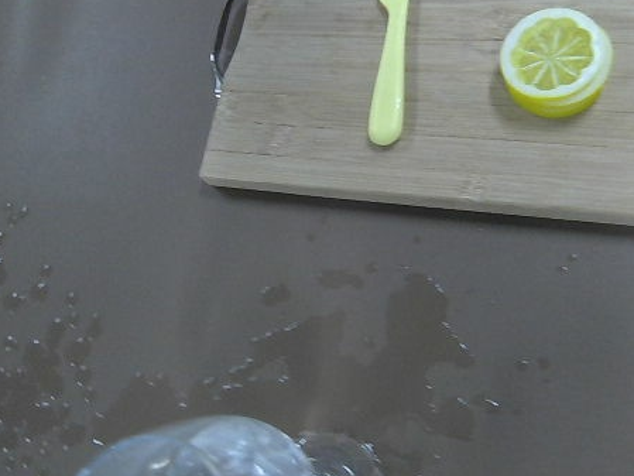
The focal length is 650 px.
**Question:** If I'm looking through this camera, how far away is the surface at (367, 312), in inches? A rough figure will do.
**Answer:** Around 16 in.

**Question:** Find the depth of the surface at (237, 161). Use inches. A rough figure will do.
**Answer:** Around 17 in.

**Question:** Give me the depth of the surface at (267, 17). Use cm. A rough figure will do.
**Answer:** Around 47 cm.

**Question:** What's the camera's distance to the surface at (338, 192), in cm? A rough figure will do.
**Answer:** Around 42 cm.

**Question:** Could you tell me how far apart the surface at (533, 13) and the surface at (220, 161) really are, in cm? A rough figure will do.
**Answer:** Around 22 cm.

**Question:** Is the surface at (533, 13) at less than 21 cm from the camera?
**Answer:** No.

